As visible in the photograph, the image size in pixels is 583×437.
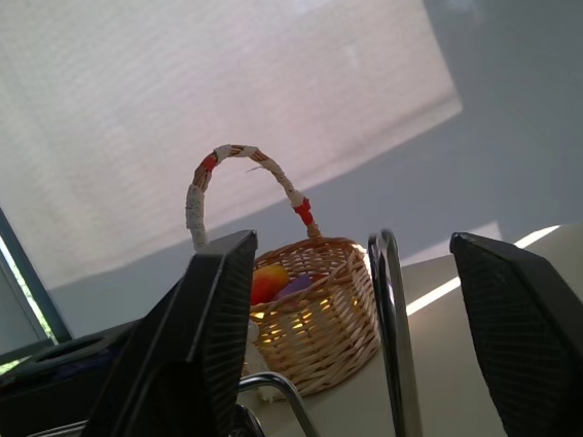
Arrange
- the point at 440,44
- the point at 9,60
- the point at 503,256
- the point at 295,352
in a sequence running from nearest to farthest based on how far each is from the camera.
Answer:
the point at 503,256 < the point at 295,352 < the point at 440,44 < the point at 9,60

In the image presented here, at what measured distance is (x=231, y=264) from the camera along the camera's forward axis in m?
0.08

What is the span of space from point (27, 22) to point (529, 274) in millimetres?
1099

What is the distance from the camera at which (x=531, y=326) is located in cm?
6.9

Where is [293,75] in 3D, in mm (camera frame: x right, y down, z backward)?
(5, -278, -791)

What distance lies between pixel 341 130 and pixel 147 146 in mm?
429

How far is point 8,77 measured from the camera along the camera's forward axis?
92.5cm

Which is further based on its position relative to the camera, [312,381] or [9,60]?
[9,60]

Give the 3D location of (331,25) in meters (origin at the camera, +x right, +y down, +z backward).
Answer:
(0.075, -0.359, -0.752)

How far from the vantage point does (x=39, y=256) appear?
1080 millimetres

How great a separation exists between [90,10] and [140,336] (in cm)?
97.6

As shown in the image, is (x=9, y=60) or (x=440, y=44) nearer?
(x=440, y=44)

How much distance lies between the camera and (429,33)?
2.361 ft

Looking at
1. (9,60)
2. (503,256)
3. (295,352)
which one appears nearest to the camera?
(503,256)

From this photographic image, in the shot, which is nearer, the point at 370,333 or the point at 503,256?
the point at 503,256

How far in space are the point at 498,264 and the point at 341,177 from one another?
757mm

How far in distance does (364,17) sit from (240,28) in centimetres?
23.8

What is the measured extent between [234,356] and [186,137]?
848 mm

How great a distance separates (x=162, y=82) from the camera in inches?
33.38

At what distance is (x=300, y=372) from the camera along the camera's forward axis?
1.218 feet

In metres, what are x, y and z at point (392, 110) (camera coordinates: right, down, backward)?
(0.191, -0.205, -0.771)

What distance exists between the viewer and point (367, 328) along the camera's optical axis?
0.40 meters

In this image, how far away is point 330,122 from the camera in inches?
31.58
